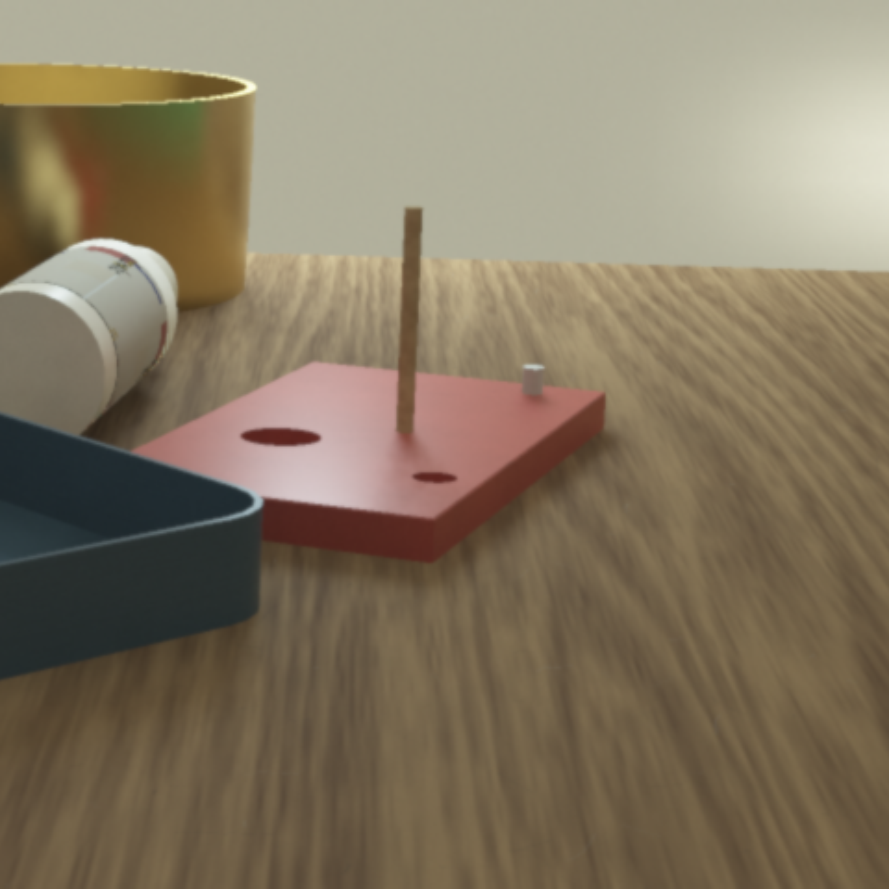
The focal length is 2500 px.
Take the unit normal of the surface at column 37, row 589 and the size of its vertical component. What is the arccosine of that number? around 90°
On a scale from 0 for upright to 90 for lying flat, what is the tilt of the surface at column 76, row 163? around 1°
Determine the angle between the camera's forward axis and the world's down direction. around 77°
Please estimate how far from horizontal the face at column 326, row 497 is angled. around 2°
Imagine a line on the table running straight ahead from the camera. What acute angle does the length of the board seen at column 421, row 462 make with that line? around 17°
